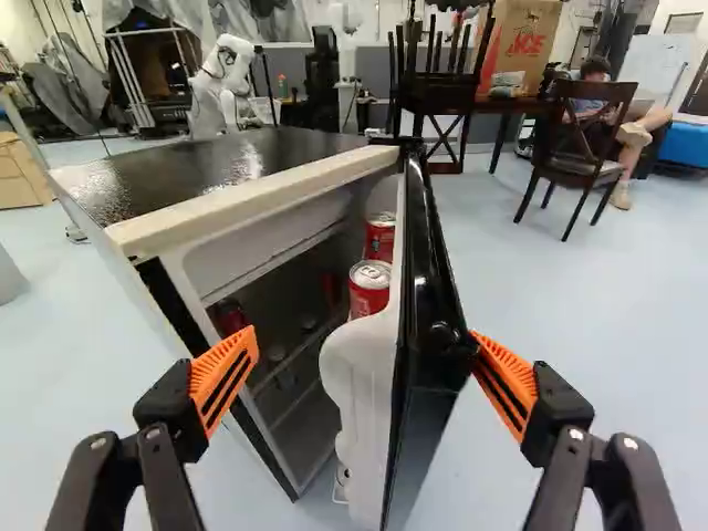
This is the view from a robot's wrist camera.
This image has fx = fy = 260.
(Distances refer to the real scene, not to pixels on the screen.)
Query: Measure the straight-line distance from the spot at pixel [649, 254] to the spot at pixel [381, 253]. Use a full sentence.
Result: distance from the spot at pixel [649, 254] to the spot at pixel [381, 253] is roughly 214.6 cm
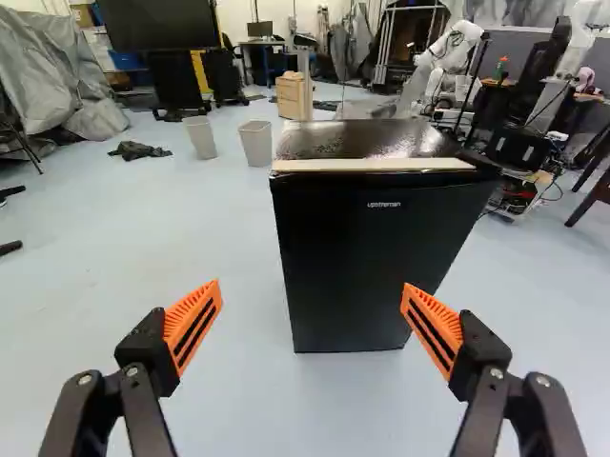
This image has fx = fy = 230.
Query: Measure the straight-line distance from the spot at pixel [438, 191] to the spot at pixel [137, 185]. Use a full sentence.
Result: distance from the spot at pixel [438, 191] to the spot at pixel [137, 185] is roughly 255.2 cm
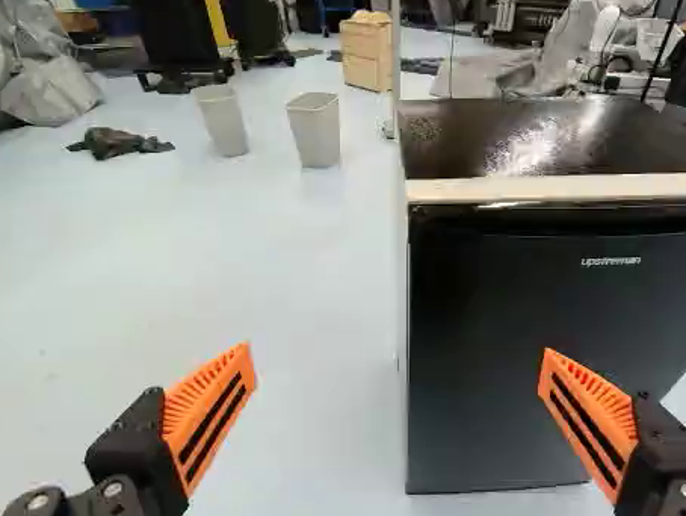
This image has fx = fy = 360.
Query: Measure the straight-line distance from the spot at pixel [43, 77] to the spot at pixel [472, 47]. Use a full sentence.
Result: distance from the spot at pixel [43, 77] to the spot at pixel [472, 47] is roughly 497.9 cm
